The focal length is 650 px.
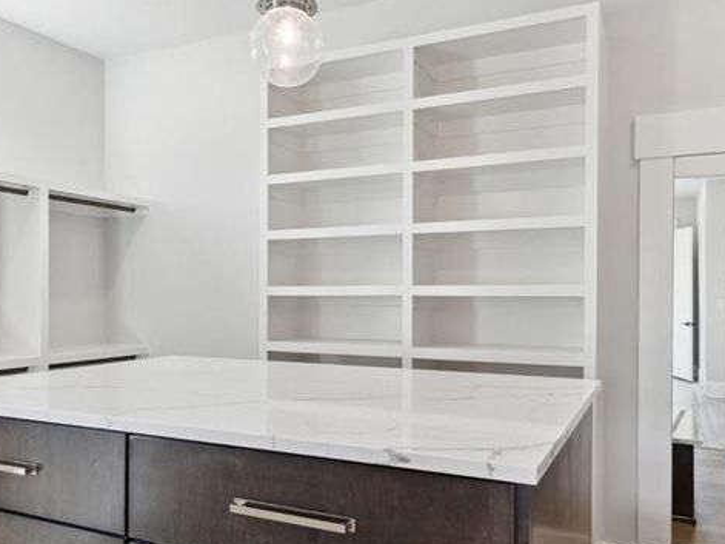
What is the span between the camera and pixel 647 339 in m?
2.82

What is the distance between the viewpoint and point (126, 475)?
122 cm

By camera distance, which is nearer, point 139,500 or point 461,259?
point 139,500

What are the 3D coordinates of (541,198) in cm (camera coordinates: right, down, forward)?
(83, -34, 304)

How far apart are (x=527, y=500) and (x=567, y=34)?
2420 millimetres

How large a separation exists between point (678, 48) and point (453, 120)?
3.28 ft

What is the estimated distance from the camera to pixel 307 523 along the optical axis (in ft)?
3.48

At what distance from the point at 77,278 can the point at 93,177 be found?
0.68 m

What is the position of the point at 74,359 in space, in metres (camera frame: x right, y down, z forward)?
(-1.56, 0.48, 3.49)

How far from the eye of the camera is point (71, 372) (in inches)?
75.6

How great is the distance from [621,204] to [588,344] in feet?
2.24

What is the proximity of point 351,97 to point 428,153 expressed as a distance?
0.58 m

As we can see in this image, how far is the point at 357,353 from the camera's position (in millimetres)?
2963

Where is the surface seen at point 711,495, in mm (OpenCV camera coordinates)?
(1460, 937, 2733)

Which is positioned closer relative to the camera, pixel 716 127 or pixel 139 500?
pixel 139 500

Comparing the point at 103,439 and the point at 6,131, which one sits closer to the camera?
the point at 103,439

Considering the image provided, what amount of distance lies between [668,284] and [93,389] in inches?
91.6

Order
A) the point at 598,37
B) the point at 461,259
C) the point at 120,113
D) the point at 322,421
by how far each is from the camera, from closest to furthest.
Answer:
1. the point at 322,421
2. the point at 598,37
3. the point at 461,259
4. the point at 120,113

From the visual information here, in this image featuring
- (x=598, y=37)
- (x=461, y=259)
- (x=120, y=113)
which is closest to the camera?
(x=598, y=37)

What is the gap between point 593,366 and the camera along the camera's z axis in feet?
8.48

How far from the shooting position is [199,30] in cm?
378

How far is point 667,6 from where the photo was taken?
2.83 m

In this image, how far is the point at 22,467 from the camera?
132 centimetres
